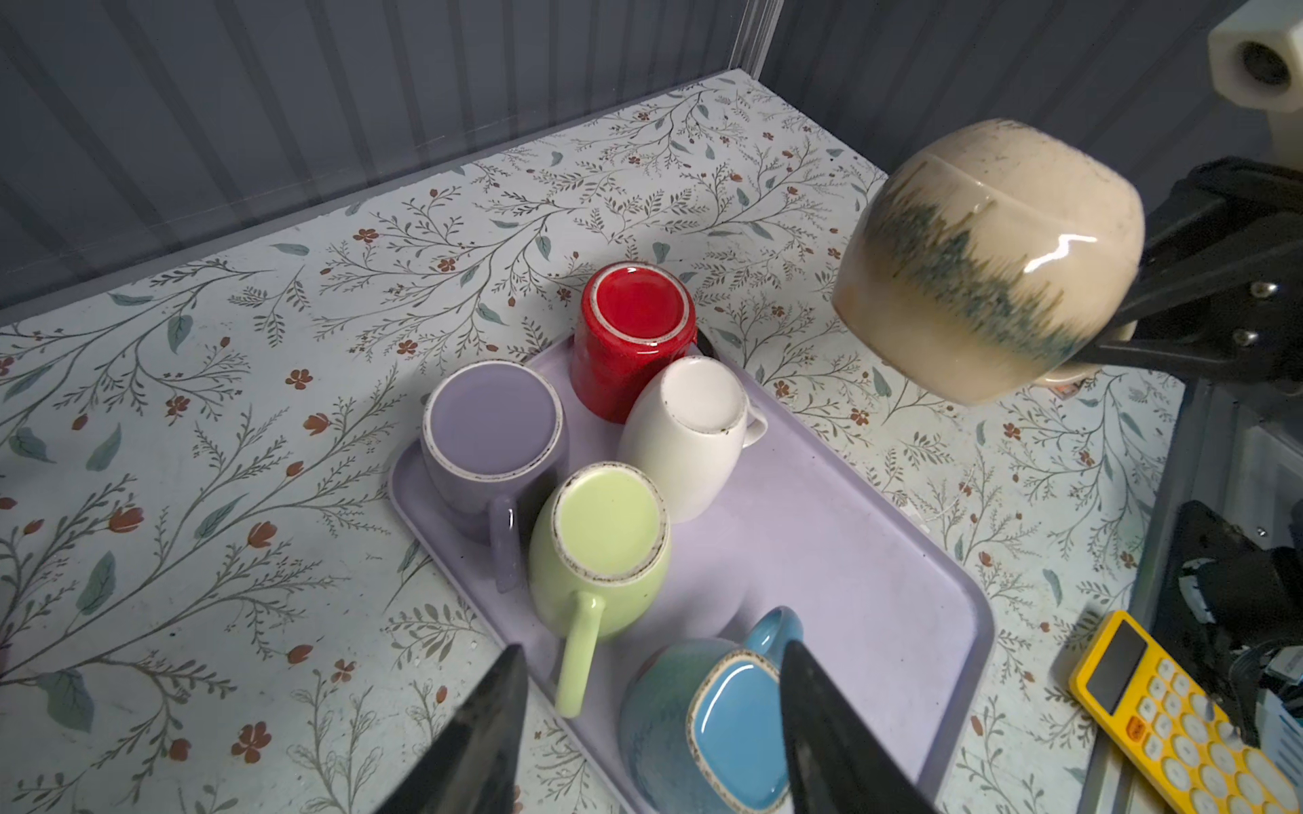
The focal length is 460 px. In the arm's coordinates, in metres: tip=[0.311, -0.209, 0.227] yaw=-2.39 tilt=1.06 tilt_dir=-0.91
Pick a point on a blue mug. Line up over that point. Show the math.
Blue mug: pixel (703, 756)
Where the gripper would land: (592, 710)
Gap right in the image ≈ 0.039 m
Gap up in the image ≈ -0.017 m
Image right, in the arm's axes = (cos(yaw), sin(yaw)) = (cos(-2.39), sin(-2.39)) = (-0.731, -0.683)
Image up, in the arm's axes = (-sin(yaw), cos(yaw)) = (0.683, -0.731)
Move = gap right × image right + gap up × image up = 0.039 × (-0.731, -0.683) + (-0.017) × (0.683, -0.731) = (-0.040, -0.014) m
Goal = tip + move = (0.311, -0.209) + (-0.040, -0.014) = (0.271, -0.223) m
Length of the move = √((-0.040)² + (-0.014)²) = 0.042 m
Already lined up (within 0.02 m)? 0.042 ≥ 0.02, so no
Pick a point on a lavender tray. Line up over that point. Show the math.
Lavender tray: pixel (803, 540)
Where the gripper would land: (592, 710)
Gap right in the image ≈ 0.152 m
Gap up in the image ≈ 0.101 m
Image right, in the arm's axes = (cos(yaw), sin(yaw)) = (cos(-2.39), sin(-2.39)) = (-0.731, -0.683)
Image up, in the arm's axes = (-sin(yaw), cos(yaw)) = (0.683, -0.731)
Move = gap right × image right + gap up × image up = 0.152 × (-0.731, -0.683) + 0.101 × (0.683, -0.731) = (-0.042, -0.178) m
Goal = tip + move = (0.311, -0.209) + (-0.042, -0.178) = (0.269, -0.387) m
Length of the move = √((-0.042)² + (-0.178)²) = 0.183 m
Already lined up (within 0.02 m)? 0.183 ≥ 0.02, so no
